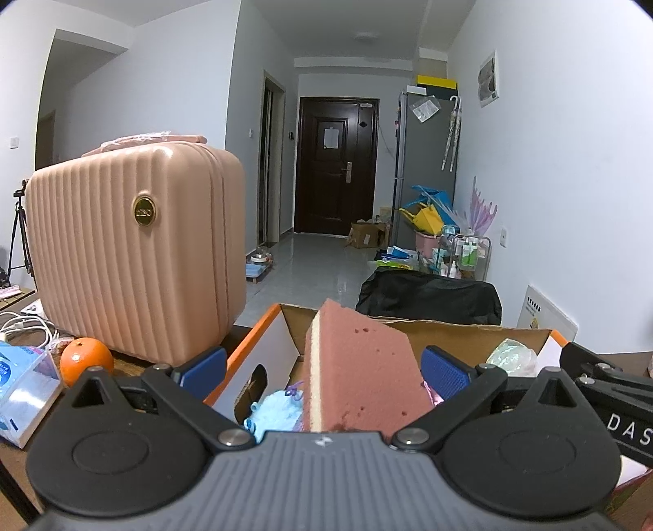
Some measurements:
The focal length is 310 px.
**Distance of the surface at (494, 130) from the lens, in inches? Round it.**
62 inches

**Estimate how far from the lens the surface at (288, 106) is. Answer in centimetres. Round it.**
371 centimetres

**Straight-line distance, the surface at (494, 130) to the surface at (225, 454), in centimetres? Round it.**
211 centimetres

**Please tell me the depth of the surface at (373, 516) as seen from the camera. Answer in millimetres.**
37 millimetres

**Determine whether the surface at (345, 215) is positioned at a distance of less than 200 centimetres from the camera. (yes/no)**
no

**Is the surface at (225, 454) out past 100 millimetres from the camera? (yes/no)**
no

